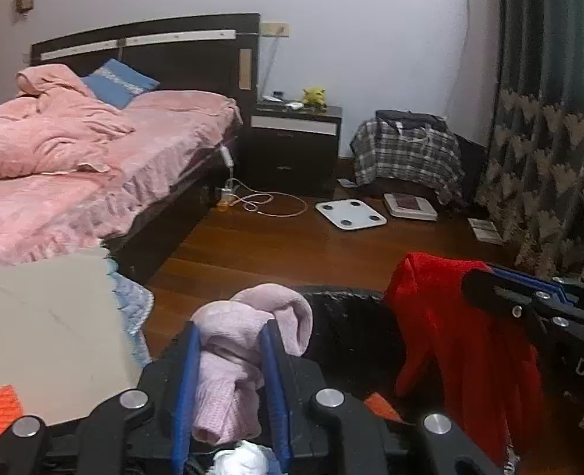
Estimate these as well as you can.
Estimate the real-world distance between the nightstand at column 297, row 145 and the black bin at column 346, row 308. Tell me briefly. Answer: The distance is about 1.5 meters.
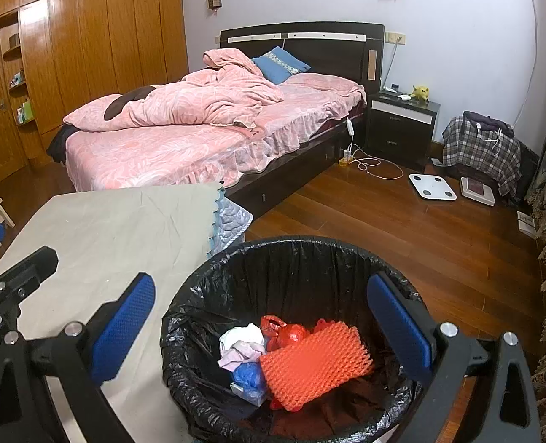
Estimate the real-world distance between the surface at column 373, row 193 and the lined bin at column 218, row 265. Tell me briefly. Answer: The distance is about 1.3 meters.
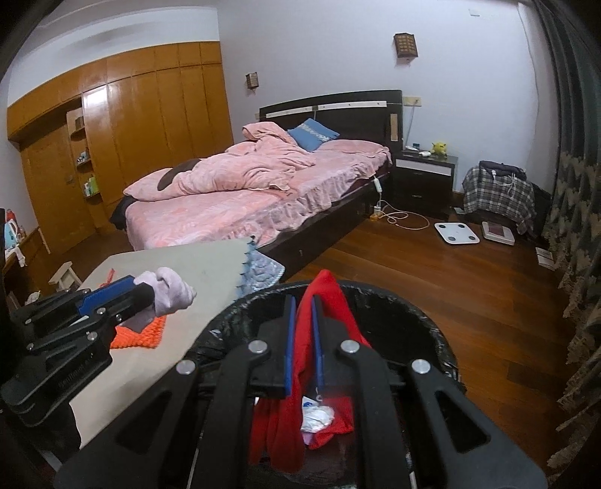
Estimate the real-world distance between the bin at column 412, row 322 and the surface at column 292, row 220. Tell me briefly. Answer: The distance is about 0.9 meters.
